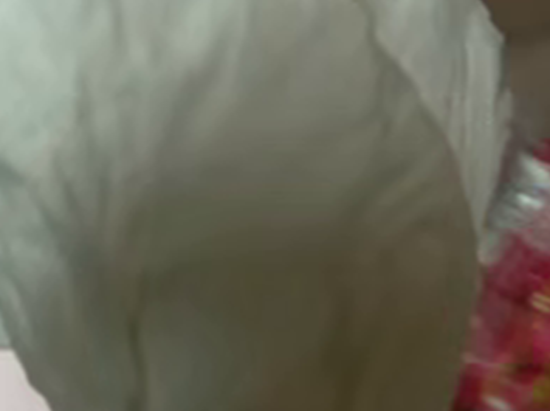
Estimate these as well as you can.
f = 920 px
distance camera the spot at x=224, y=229 9.5 cm
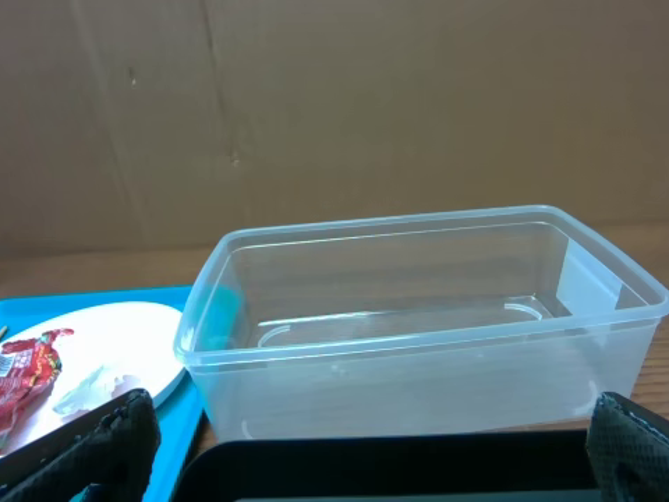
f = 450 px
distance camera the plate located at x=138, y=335 43.3 cm
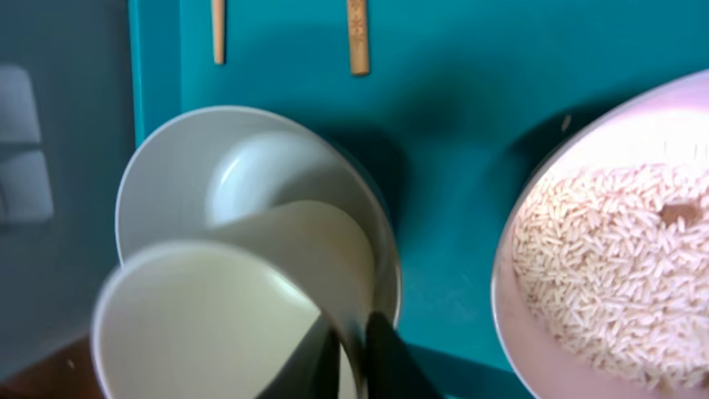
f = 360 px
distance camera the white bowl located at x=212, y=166 16.5 cm
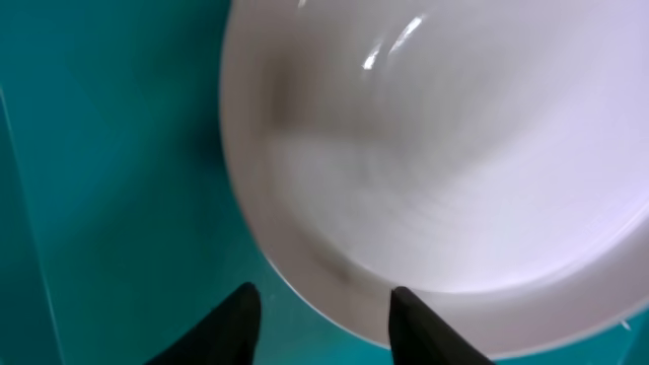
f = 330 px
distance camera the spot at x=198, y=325 6.7 cm
